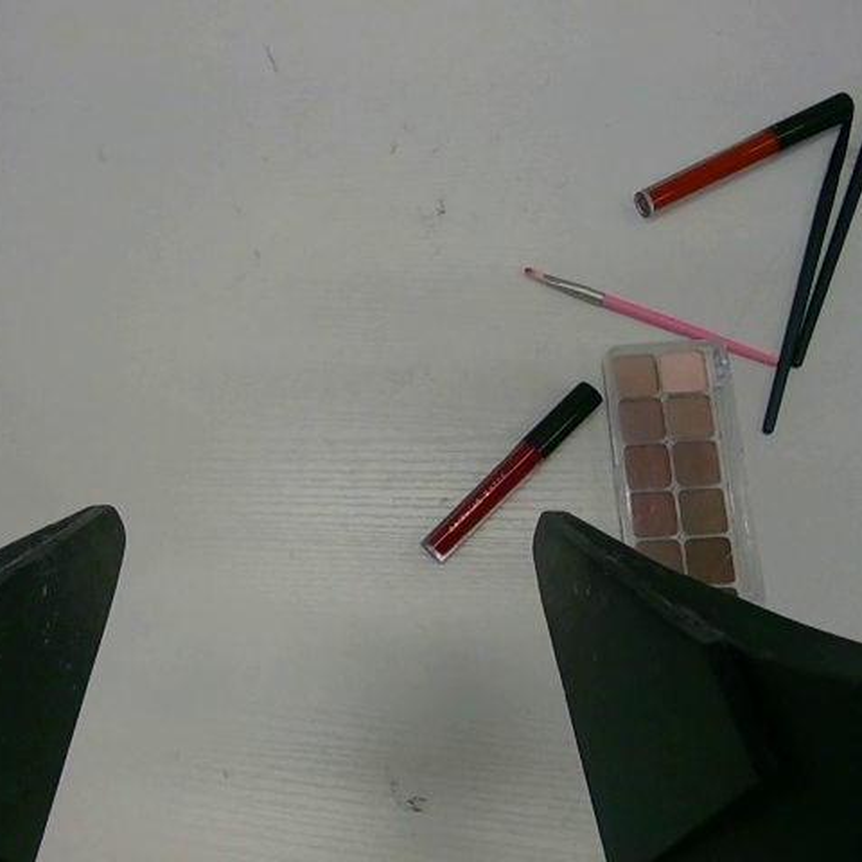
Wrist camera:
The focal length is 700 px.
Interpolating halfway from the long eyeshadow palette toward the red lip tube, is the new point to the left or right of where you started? Left.
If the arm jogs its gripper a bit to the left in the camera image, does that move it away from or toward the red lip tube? Away from.
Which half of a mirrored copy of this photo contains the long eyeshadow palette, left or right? Left.
